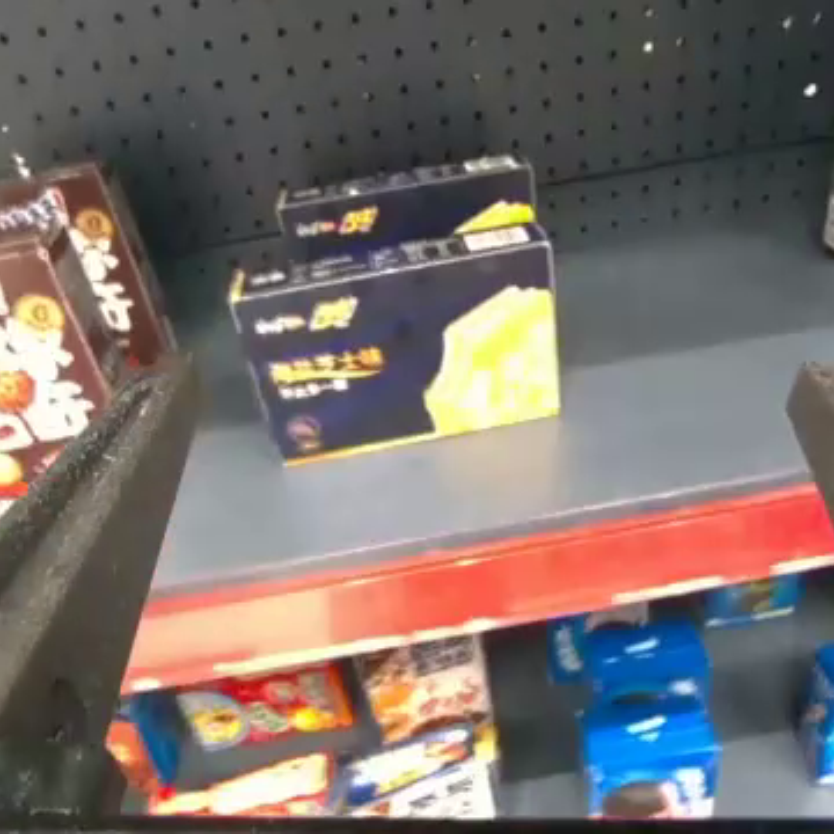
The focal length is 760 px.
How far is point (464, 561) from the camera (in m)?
0.345
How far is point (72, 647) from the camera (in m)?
0.079
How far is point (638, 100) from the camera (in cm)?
54.0
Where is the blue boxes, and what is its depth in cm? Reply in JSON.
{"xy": [415, 313], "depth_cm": 36.4}
